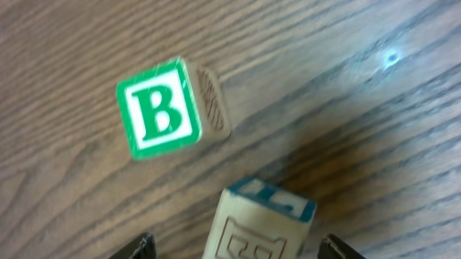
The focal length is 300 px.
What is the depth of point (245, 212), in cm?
9.5
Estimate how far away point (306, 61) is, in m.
0.117
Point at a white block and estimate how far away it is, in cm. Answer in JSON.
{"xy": [263, 218], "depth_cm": 9.3}
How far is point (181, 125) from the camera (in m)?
0.102
